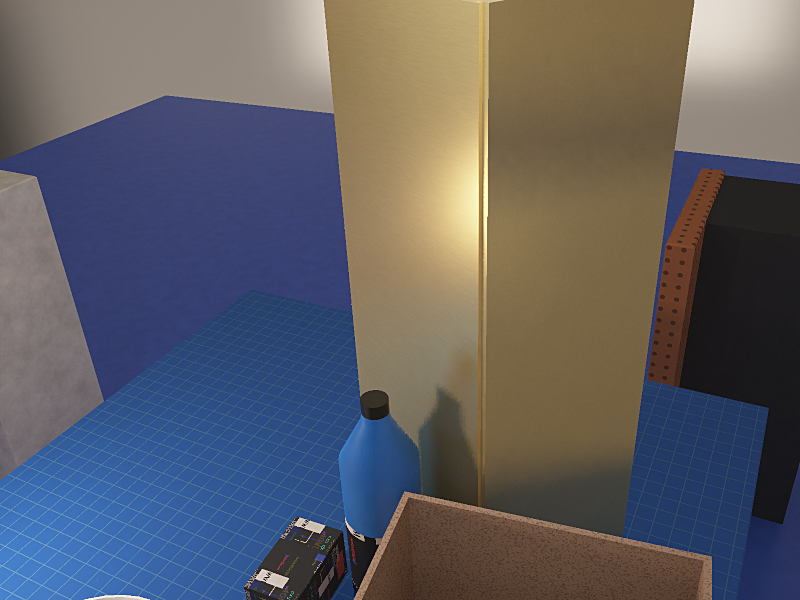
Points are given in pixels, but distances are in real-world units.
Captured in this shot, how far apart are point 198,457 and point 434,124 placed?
2.464 ft

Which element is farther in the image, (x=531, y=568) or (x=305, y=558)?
(x=305, y=558)

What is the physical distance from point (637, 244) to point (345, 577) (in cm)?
55.3

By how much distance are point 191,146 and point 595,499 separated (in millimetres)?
4869

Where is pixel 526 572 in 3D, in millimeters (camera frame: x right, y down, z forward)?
(130, 280, 800)

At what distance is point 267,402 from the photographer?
1.319m

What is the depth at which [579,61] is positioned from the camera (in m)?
0.643

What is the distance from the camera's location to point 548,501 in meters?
0.890

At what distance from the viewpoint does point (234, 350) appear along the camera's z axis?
146.2 centimetres

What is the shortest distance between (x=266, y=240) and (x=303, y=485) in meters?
2.950

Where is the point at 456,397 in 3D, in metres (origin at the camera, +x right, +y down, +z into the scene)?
(0.057, 0.099, 0.787)

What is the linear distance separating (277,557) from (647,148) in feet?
2.041

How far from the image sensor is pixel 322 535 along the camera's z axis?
3.146ft

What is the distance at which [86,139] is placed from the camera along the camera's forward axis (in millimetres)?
5589

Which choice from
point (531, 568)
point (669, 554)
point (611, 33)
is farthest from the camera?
point (531, 568)

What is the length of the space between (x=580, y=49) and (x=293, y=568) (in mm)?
651

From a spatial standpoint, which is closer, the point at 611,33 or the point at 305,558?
the point at 611,33

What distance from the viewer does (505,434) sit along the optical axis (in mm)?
790

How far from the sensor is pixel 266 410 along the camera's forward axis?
4.265ft

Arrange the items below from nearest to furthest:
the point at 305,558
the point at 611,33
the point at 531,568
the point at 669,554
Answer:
the point at 611,33 → the point at 669,554 → the point at 531,568 → the point at 305,558

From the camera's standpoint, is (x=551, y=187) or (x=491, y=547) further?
(x=491, y=547)

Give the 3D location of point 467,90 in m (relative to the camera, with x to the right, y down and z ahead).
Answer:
(0.053, -0.165, 0.614)

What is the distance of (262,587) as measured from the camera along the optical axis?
0.895m
